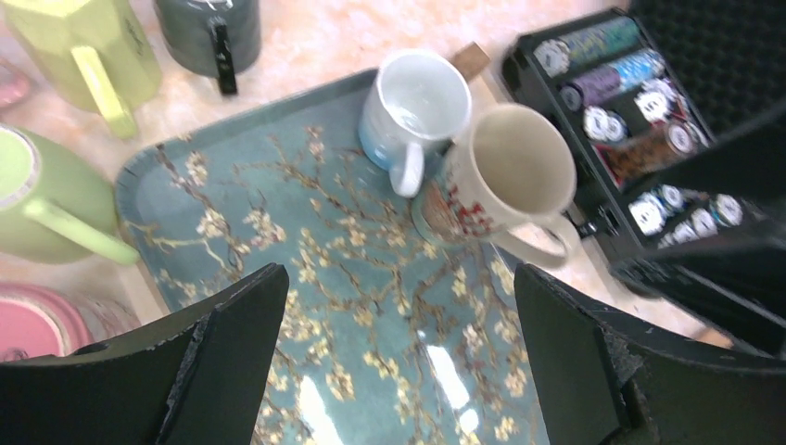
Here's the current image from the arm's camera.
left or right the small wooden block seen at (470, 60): Right.
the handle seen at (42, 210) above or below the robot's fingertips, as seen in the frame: Above.
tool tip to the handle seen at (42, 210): 234 mm.
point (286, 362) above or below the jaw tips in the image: Below.
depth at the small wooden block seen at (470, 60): 455 mm.
